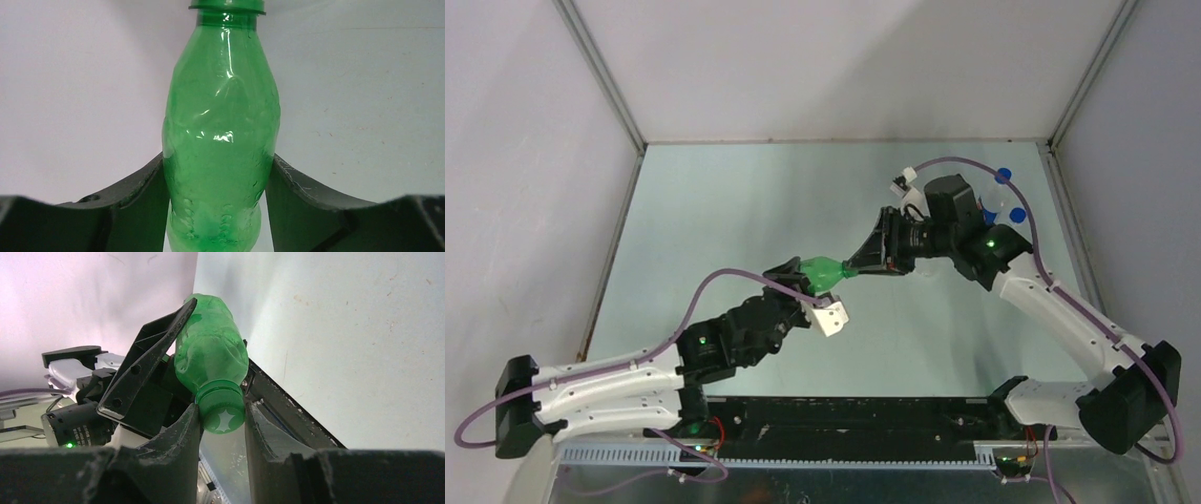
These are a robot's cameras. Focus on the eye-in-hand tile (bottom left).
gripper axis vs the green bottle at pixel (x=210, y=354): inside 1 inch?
yes

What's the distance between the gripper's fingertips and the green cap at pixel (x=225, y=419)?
about 0.5 inches

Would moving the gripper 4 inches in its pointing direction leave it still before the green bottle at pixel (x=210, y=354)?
no

